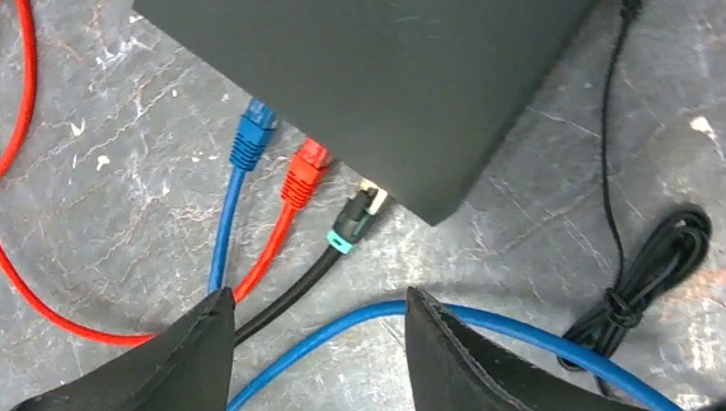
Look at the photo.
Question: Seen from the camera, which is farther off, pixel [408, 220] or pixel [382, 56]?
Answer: Pixel [408, 220]

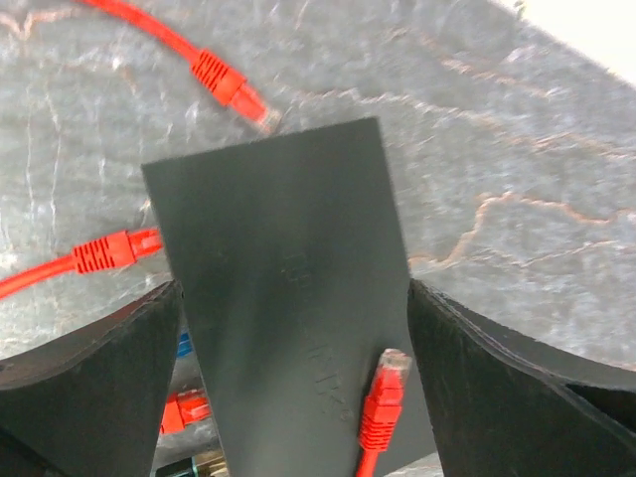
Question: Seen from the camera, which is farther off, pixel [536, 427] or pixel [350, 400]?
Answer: Pixel [350, 400]

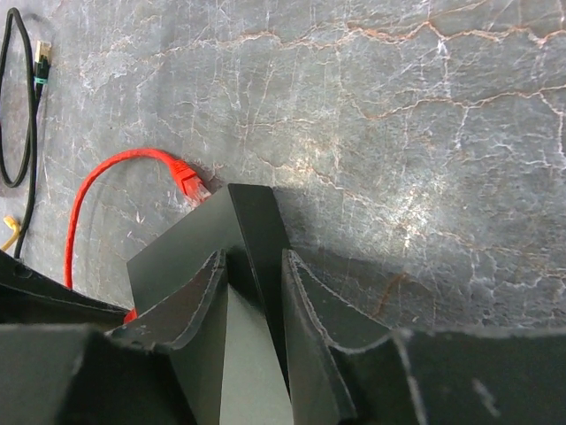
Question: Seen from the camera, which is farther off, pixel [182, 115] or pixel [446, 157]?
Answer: Pixel [182, 115]

